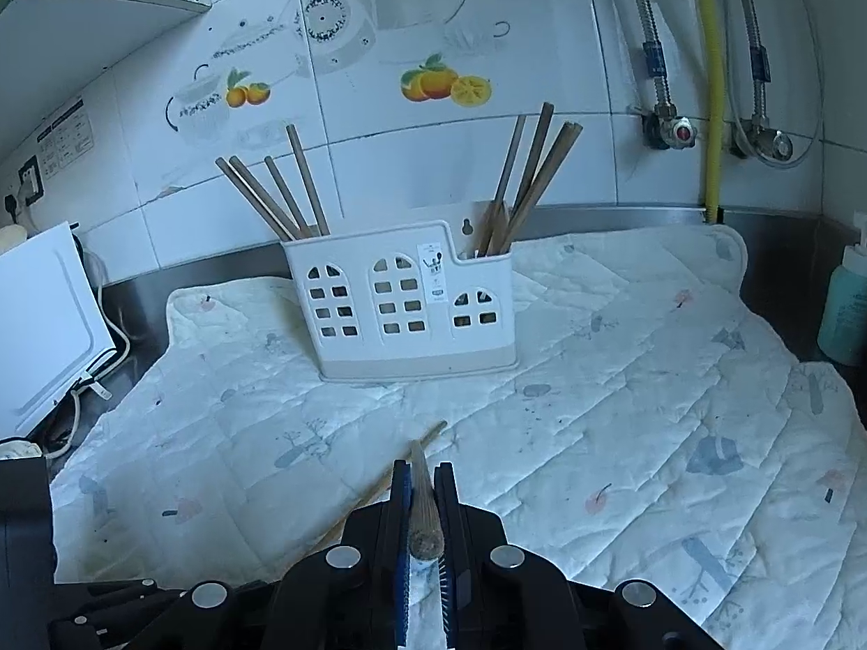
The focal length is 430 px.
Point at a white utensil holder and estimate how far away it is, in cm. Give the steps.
Position in the image: (392, 303)
Edge pixels: (305, 316), (511, 279)
Apparent span = sqrt((511 - 305)^2 + (316 - 279)^2) = 209 px
True span: about 18.8 cm
Depth = focal length * true span / apparent span = 430 * 18.8 / 209 = 38.7 cm
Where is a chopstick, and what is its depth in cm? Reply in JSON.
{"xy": [245, 190], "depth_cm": 31.1}
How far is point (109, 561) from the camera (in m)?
0.240
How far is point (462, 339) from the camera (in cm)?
37.4
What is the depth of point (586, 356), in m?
0.379
